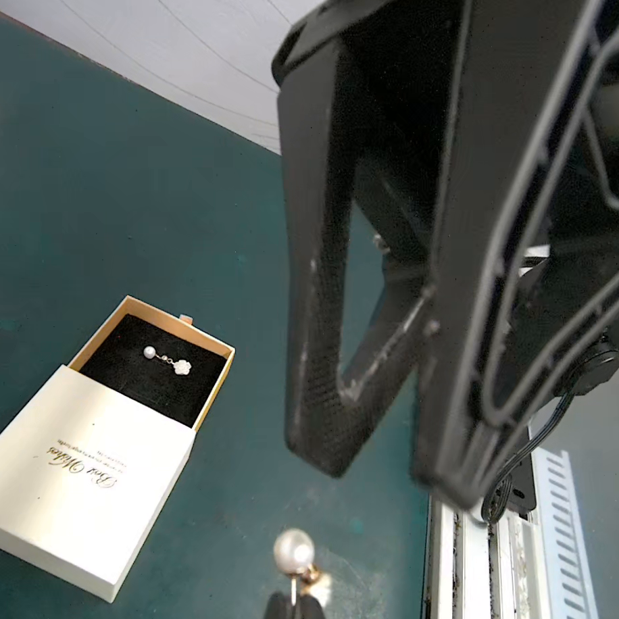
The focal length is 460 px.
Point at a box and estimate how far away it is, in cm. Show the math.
Pixel: (63, 492)
Opposite edges: (30, 400), (177, 477)
Apparent size = √((177 - 30)² + (477 - 400)²) = 166 px
True size ≈ 9.1 cm
Depth = focal length × true size / apparent size = 460 × 9.1 / 166 = 25.2 cm
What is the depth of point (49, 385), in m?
0.262
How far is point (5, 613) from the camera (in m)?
0.225
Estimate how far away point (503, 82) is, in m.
0.066
